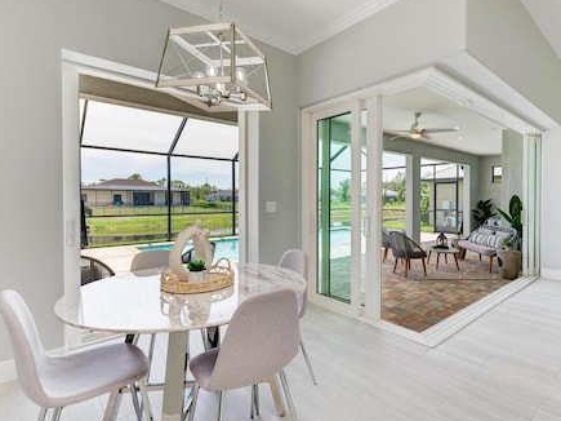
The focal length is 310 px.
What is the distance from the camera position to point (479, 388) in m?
1.87

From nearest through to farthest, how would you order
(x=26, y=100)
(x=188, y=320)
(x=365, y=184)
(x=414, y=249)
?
1. (x=188, y=320)
2. (x=26, y=100)
3. (x=365, y=184)
4. (x=414, y=249)

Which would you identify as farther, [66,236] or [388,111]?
[388,111]

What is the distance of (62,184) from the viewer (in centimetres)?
248

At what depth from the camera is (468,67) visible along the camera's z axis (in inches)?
90.2

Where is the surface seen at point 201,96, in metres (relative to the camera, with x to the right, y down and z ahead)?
(-0.43, -0.67, 1.85)

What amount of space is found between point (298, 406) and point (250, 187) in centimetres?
215

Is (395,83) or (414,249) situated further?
(414,249)

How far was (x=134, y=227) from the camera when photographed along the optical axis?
6872 mm

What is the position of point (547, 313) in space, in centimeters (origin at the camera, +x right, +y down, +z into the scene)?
(285, 109, 296)

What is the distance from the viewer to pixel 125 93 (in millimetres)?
4279

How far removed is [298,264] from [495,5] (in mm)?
2710

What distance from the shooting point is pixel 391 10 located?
8.20 ft

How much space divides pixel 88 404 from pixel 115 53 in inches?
94.6

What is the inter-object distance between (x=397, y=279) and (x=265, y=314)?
13.3 feet

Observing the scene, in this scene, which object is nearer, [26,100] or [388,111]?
[26,100]

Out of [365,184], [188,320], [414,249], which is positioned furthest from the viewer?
[414,249]

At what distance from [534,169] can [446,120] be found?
179 cm

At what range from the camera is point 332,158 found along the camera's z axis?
3.46 metres

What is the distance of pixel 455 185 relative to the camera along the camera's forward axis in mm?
10271

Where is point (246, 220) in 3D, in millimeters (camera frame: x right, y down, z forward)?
(-321, 95, 3487)

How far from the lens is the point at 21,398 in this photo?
7.14ft

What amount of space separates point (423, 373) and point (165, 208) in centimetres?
611
